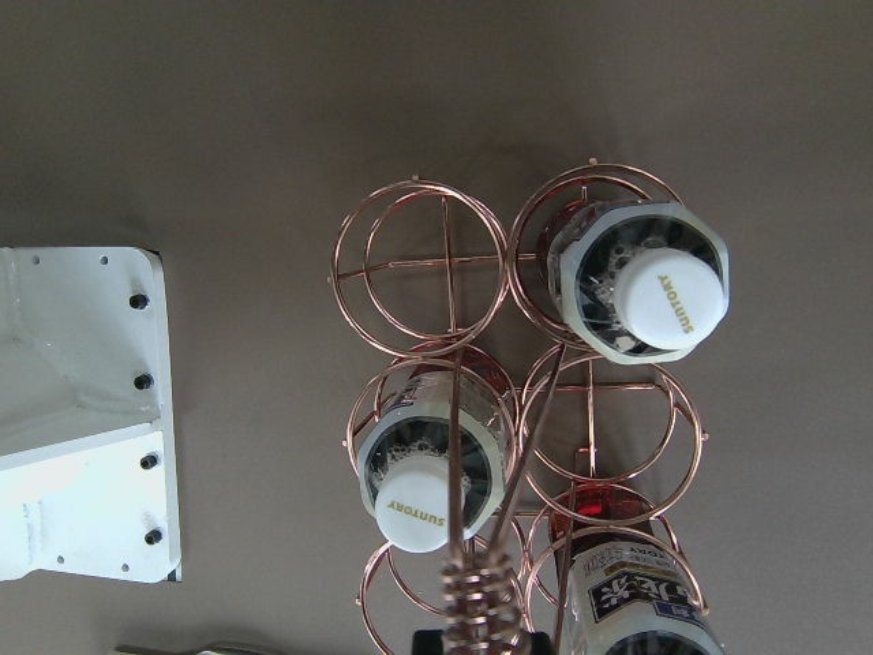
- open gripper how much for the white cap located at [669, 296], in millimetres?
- I'd say 33 mm.
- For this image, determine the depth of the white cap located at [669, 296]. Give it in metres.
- 0.195 m or so.
